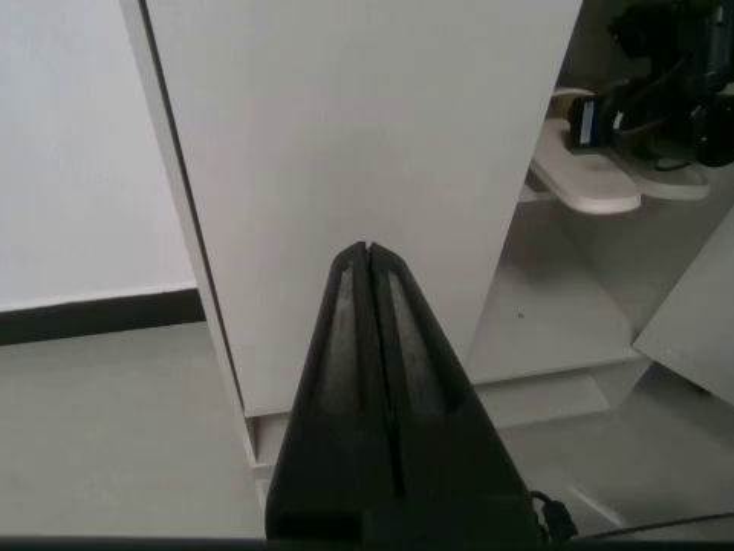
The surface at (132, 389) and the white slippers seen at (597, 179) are 22 in apart.
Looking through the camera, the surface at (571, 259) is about 24 in away.
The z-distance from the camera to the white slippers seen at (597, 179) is 15 in.
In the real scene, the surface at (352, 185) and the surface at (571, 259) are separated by 16 in, point to point.
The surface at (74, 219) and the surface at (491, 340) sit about 19 in from each other.
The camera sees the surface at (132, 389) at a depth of 24 in.
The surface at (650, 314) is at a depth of 21 in.
